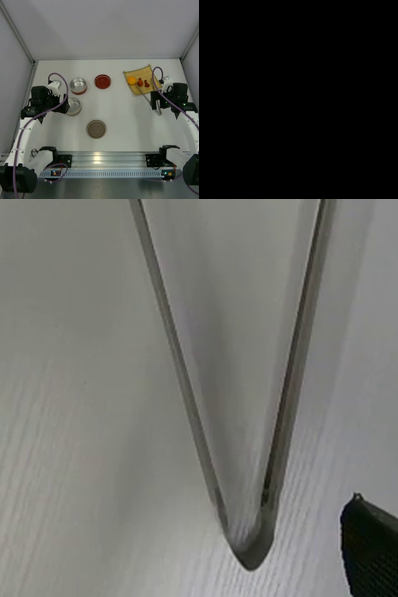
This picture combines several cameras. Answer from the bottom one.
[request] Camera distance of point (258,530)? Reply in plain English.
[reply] It's 28 cm away.
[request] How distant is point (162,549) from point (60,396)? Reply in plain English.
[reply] Around 8 cm.
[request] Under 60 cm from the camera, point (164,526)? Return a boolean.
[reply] True
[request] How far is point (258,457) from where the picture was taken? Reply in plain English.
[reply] The camera is 28 cm from point (258,457).
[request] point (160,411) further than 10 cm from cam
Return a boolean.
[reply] True
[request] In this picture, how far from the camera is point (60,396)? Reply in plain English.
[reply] It's 28 cm away.
